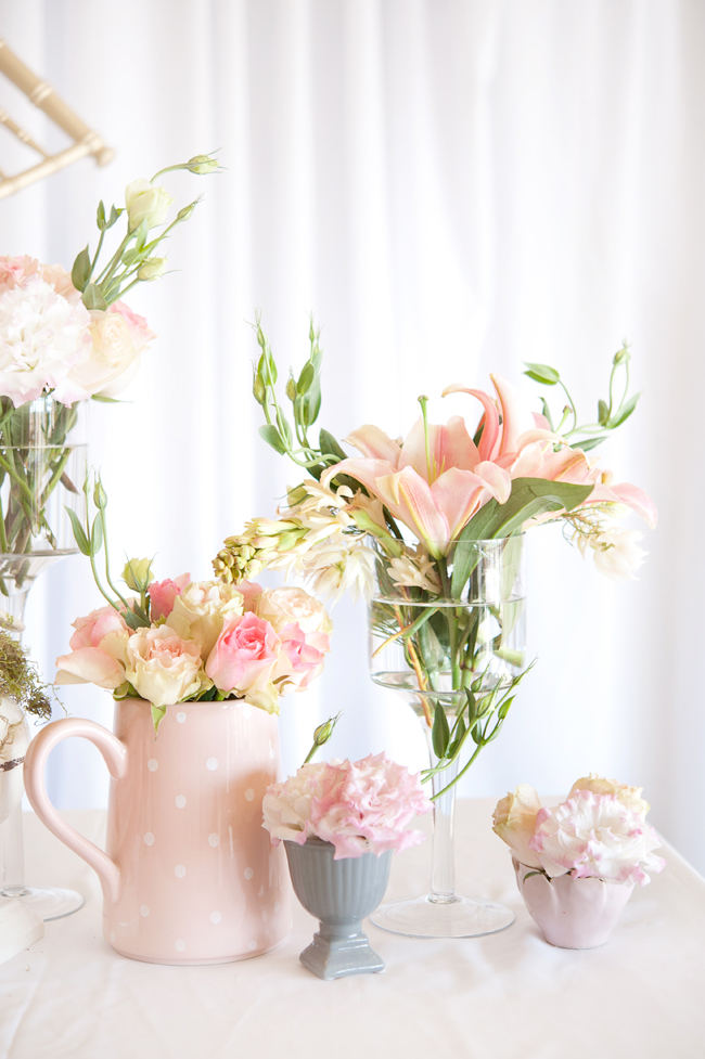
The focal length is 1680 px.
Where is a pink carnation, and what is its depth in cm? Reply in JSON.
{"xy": [347, 805], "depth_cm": 116.6}
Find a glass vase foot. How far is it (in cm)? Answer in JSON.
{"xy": [443, 917], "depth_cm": 130.8}
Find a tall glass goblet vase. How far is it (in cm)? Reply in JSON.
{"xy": [450, 697], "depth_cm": 127.8}
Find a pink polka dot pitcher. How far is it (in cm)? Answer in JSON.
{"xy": [181, 829], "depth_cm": 120.6}
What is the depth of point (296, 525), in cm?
126.1
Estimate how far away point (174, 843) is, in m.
1.21
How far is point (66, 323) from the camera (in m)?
1.28
